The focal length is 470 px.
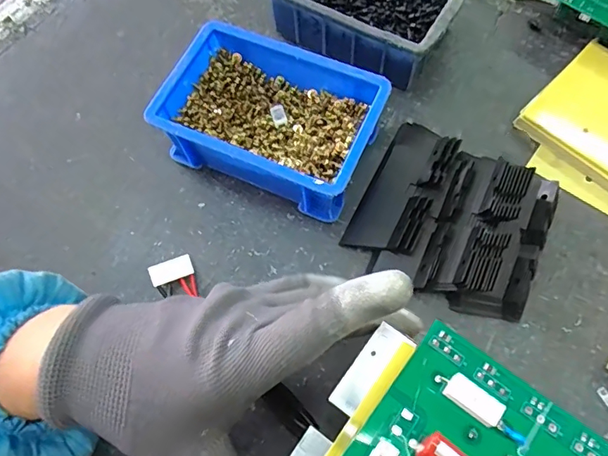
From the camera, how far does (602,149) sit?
355mm

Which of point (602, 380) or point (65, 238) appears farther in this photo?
point (65, 238)

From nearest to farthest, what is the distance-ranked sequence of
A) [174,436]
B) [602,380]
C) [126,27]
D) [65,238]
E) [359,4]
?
[174,436]
[602,380]
[65,238]
[359,4]
[126,27]

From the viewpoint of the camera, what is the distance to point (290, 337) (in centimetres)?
19.7

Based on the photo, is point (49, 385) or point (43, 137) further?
point (43, 137)

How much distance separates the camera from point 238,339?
20.4 cm

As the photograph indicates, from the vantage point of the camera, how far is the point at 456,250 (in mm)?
324

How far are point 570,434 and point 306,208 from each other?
0.209 meters

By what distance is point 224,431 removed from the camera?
0.677 ft

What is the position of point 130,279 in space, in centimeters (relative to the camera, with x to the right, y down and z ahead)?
(-12.2, 3.6, 33.3)

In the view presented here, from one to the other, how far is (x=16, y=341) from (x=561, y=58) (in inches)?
17.53

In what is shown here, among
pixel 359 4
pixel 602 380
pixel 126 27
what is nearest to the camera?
pixel 602 380

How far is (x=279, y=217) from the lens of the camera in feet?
1.153

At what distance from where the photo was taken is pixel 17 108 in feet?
1.314

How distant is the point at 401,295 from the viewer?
0.198 metres

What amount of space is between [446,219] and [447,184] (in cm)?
3.1

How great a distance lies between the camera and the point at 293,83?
0.366 metres

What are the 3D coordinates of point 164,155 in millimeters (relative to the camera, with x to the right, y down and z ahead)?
(-111, -58, 375)

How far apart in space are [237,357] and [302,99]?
0.742ft

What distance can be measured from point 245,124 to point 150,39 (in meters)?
0.147

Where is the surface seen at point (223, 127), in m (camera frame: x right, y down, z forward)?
(-0.061, -0.075, 0.356)

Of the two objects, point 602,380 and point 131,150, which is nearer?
point 602,380

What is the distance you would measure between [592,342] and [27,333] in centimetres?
33.6
